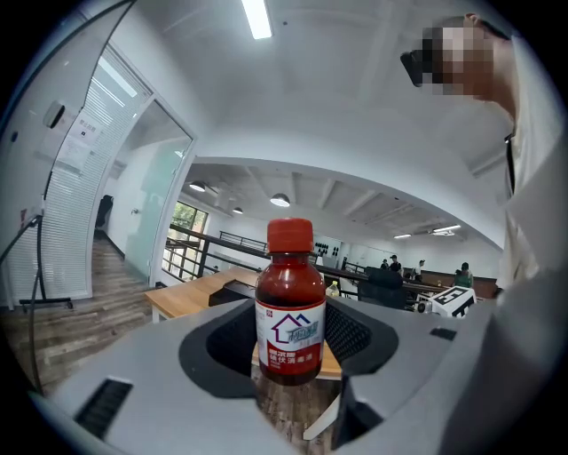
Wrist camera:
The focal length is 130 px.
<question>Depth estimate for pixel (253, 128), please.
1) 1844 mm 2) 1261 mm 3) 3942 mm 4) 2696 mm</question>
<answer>1) 1844 mm</answer>
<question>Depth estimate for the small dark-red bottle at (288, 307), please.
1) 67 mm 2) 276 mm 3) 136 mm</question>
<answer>1) 67 mm</answer>
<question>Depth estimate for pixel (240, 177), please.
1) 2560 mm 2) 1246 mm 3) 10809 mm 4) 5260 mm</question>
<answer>4) 5260 mm</answer>
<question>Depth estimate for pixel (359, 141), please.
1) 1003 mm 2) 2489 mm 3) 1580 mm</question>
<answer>3) 1580 mm</answer>
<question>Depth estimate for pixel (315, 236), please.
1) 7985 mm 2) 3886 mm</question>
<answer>1) 7985 mm</answer>
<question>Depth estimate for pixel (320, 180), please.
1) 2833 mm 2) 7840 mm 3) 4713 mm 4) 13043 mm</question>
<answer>3) 4713 mm</answer>
